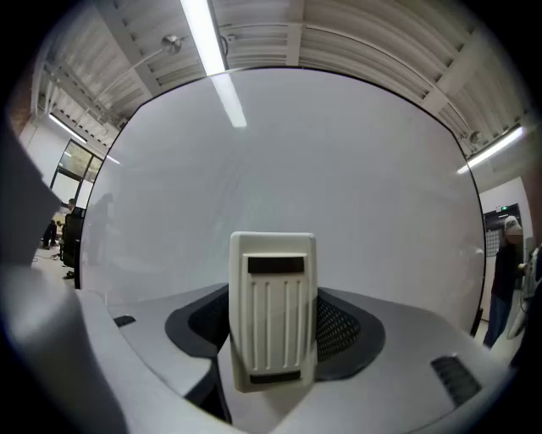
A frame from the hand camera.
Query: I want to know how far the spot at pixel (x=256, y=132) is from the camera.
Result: Its depth is about 14 cm.
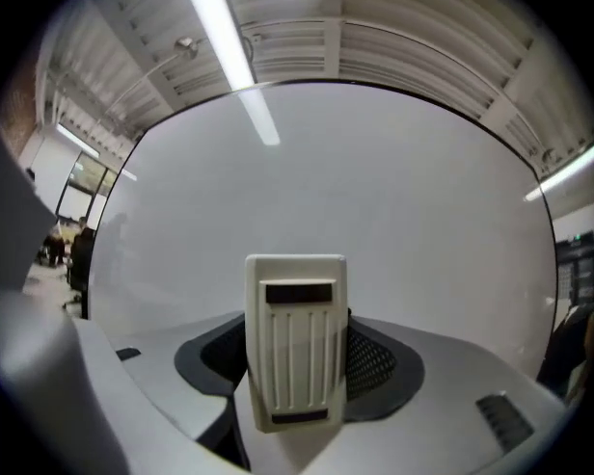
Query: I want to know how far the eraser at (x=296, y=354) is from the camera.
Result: Its depth is about 7 cm.
